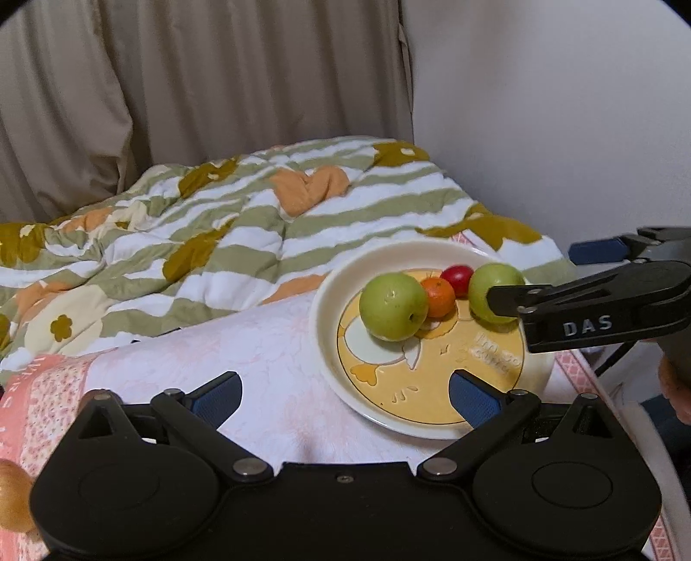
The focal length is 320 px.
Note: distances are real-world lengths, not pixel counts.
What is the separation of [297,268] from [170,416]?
566mm

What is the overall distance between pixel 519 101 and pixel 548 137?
131mm

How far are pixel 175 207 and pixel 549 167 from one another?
41.26 inches

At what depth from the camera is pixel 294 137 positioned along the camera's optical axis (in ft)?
4.067

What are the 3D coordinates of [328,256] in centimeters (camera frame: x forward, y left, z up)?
(64.0, 3.4, 8.9)

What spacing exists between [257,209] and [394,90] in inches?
33.63

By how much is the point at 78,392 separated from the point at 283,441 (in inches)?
9.39

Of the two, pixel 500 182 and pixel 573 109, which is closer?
pixel 573 109

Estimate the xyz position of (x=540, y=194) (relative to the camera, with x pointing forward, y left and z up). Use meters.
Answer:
(0.695, -0.506, 0.277)

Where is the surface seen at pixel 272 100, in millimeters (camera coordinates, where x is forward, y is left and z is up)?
(1075, 290, 794)

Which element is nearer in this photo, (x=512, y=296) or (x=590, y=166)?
(x=512, y=296)

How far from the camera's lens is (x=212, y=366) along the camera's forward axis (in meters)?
0.265

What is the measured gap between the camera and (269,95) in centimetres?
105.7

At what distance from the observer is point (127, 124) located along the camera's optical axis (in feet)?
2.724

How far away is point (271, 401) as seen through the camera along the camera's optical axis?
0.240m

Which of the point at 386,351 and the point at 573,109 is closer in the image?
the point at 386,351

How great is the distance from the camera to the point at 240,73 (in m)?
0.963

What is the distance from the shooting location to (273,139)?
1202 millimetres

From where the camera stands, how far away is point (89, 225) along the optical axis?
0.769 metres

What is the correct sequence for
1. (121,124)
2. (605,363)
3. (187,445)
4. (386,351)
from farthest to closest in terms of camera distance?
(121,124) → (605,363) → (386,351) → (187,445)

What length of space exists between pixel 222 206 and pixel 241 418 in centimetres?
71.0

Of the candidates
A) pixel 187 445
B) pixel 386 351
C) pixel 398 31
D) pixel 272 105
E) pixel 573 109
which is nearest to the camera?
pixel 187 445

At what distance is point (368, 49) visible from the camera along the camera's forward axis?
39.76 inches
